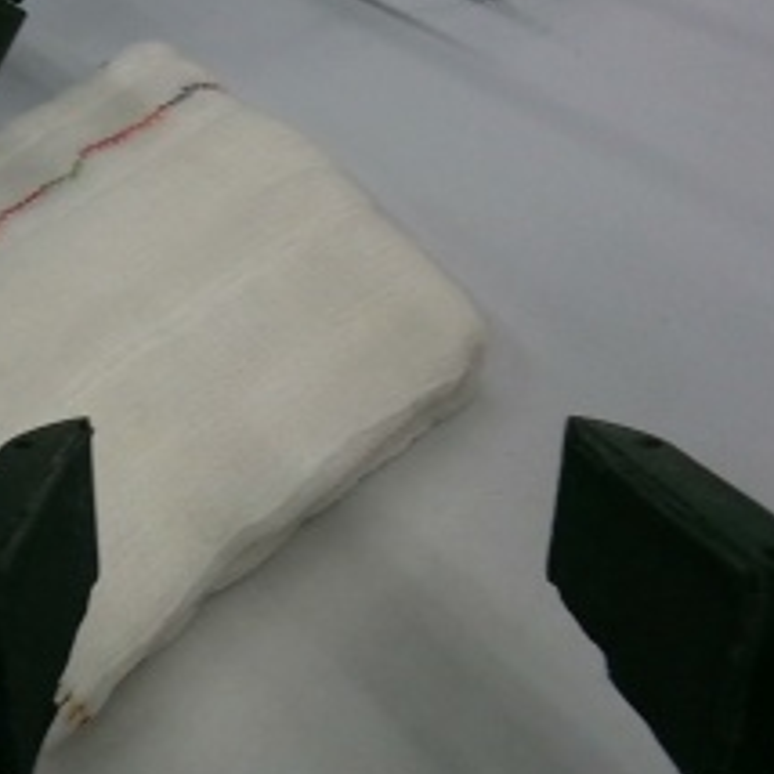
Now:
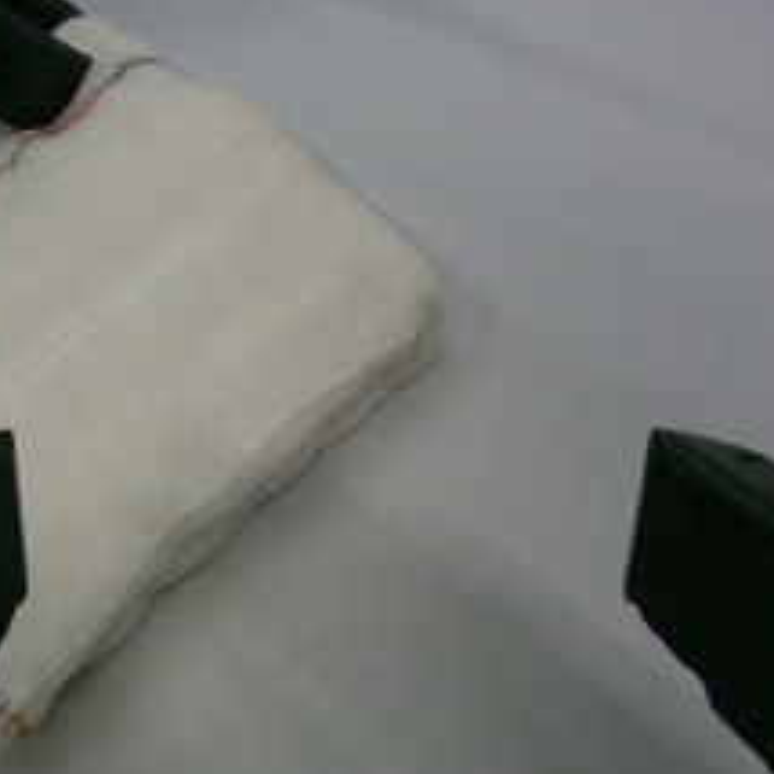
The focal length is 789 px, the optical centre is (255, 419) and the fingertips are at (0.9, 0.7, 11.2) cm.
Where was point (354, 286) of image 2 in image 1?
[407, 325]
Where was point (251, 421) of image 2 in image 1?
[309, 442]
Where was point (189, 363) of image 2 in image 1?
[251, 384]
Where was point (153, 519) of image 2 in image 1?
[216, 528]
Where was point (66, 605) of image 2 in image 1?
[132, 604]
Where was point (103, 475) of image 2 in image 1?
[168, 483]
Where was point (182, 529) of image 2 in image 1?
[243, 539]
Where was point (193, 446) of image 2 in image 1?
[254, 462]
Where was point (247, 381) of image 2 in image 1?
[305, 405]
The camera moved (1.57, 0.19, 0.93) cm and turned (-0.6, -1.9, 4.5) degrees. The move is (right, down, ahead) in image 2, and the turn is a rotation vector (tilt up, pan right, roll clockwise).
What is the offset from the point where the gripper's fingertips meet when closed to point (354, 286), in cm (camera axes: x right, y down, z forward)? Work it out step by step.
Match in image 1: (407, 325)
Lens distortion: small
With the camera's turn undone = (407, 325) rotated by (0.6, 1.9, -4.5) degrees = (426, 303)
Disparity in x = 426 - 354 = 72 px
Pixels from centre = 426 - 255 = 171 px
Depth = (focal length × move right - pixels from centre × move ahead) / disparity = (789 × 1.57 - 171 × 0.93) / 72 = (1238.73 - 159.03) / 72 = 1079.7 / 72 = 15.0 cm
Right of the camera = (x - centre x) × depth / focal length = (354 - 255) × 15.0 / 789 = 1.9 cm
Down from the camera = (y - centre y) × depth / focal length = (286 - 419) × 15.0 / 789 = -2.5 cm
Offset = (right, down, depth) - fingertips = (1.9, -2.5, 15.0) - (0.9, 0.7, 11.2) = (1.0, -3.2, 3.8) cm
Would the fingertips close on that exact spot? no
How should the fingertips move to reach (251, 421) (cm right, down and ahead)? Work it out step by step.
Match in image 1: (309, 442)
Lens distortion: small
With the camera's turn undone = (309, 442) rotated by (0.6, 1.9, -4.5) degrees = (337, 428)
Disparity in x = 337 - 251 = 86 px
Pixels from centre = 337 - 255 = 82 px
Depth = (focal length × move right - pixels from centre × move ahead) / disparity = (789 × 1.57 - 82 × 0.93) / 86 = (1238.73 - 76.26) / 86 = 1162.47 / 86 = 13.5 cm
Right of the camera = (x - centre x) × depth / focal length = (251 - 255) × 13.5 / 789 = -0.1 cm
Down from the camera = (y - centre y) × depth / focal length = (421 - 419) × 13.5 / 789 = 0.0 cm
Offset = (right, down, depth) - fingertips = (-0.1, 0.0, 13.5) - (0.9, 0.7, 11.2) = (-1.0, -0.7, 2.3) cm
Would the fingertips close on that exact spot? no
